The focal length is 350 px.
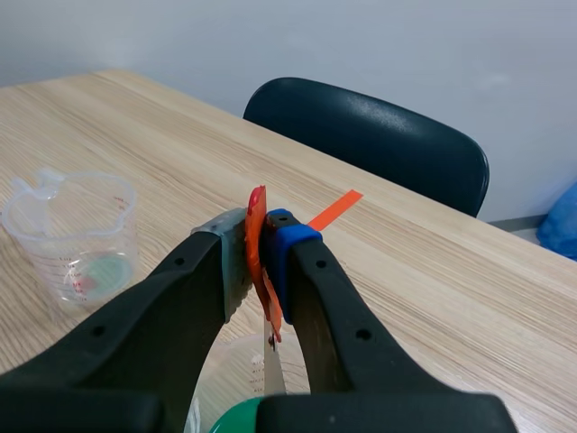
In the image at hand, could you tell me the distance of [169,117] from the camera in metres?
0.630

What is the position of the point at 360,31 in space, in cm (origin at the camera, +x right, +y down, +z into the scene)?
(17.0, -47.2, 90.0)

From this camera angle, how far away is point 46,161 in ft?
1.578

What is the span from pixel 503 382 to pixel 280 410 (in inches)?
12.78

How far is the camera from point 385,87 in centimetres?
102.3

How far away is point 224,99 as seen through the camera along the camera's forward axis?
912mm

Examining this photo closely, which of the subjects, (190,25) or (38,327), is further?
(190,25)

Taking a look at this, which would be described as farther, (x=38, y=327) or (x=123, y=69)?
(x=123, y=69)

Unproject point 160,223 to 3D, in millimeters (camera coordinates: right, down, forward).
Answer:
(-154, 10, 405)

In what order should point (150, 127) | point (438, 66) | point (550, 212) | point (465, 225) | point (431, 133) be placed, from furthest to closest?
point (550, 212)
point (438, 66)
point (150, 127)
point (431, 133)
point (465, 225)

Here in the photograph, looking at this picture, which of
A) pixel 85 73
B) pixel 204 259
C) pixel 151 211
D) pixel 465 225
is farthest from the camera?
pixel 85 73

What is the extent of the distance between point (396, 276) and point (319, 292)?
12.58 inches

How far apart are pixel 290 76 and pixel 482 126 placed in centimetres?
73.0

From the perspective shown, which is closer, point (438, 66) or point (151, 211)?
point (151, 211)

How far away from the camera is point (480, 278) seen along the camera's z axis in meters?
0.386

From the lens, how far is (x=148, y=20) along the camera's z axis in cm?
76.0

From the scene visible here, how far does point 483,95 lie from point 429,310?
1045 millimetres

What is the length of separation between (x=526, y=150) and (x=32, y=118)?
5.071ft

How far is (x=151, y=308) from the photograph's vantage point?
0.070 m

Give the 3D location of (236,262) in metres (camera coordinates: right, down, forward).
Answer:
(-0.018, 0.015, 0.112)

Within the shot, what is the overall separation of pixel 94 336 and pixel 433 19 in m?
1.104

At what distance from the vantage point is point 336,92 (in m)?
0.618

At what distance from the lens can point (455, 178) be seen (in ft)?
1.656
